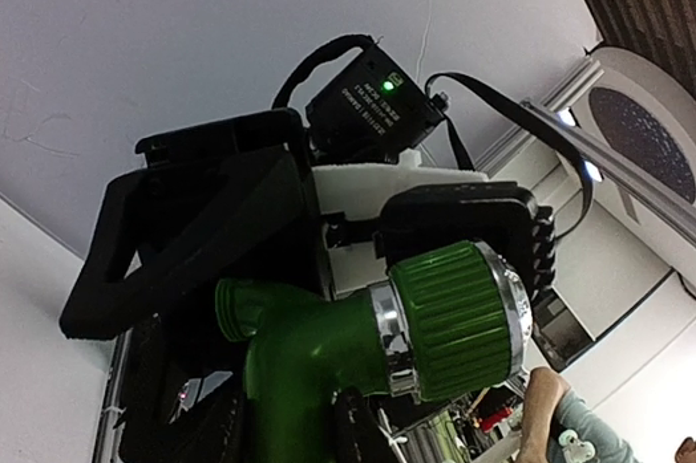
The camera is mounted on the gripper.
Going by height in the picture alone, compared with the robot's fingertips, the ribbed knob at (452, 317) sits higher.
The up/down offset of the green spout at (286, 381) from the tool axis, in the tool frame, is 0.8 cm up.
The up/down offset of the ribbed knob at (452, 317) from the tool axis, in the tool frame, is 1.9 cm up.
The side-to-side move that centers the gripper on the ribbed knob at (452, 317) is 3.4 cm right.
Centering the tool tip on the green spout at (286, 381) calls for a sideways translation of 0.2 cm left.
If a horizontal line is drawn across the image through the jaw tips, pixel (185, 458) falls below it.
